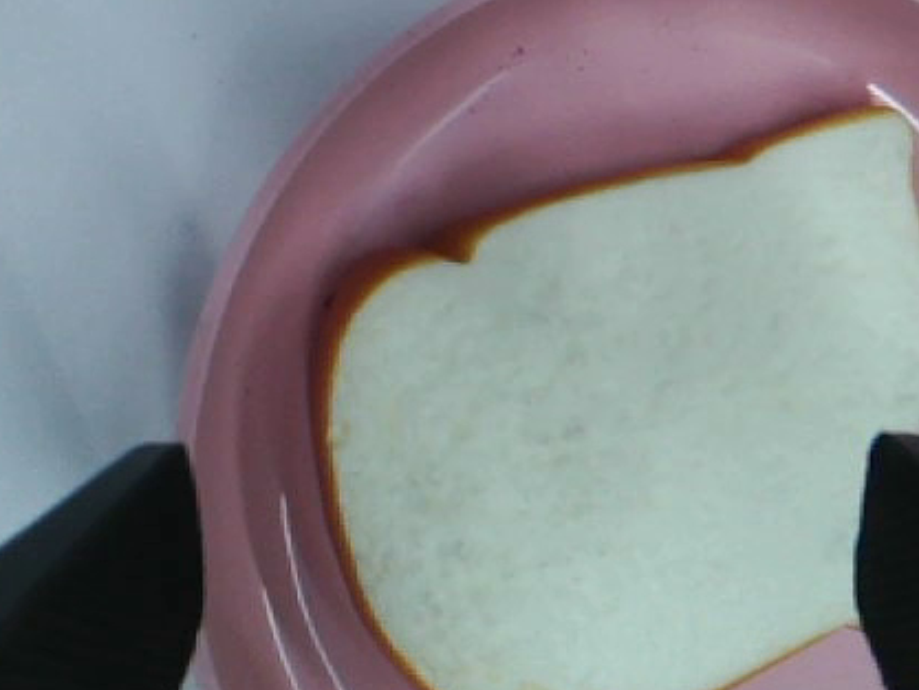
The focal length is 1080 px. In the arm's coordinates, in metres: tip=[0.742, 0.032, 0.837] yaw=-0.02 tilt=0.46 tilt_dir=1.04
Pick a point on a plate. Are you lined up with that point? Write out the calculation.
Plate: at (611, 58)
Where the gripper would land: (412, 417)
Gap right in the picture ≈ 0.044 m
Gap up in the picture ≈ 0.072 m
Picture right, in the arm's axes = (cos(yaw), sin(yaw)) = (cos(-0.02), sin(-0.02)) = (1.000, -0.020)
Picture up, in the arm's axes = (-sin(yaw), cos(yaw)) = (0.020, 1.000)
Move = gap right * picture right + gap up * picture up = 0.044 * (1.000, -0.020) + 0.072 * (0.020, 1.000) = (0.045, 0.071) m
Target = tip + move = (0.742, 0.032) + (0.045, 0.071) = (0.787, 0.103) m
Distance to move = sqrt(0.045^2 + 0.071^2) = 0.084 m
Lined up (within 0.02 m)? 0.084 >= 0.02, so no
